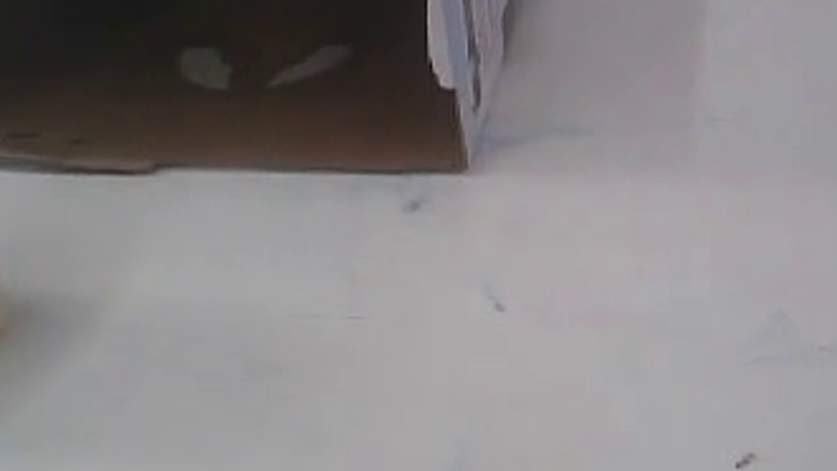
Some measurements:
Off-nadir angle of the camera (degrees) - 56°
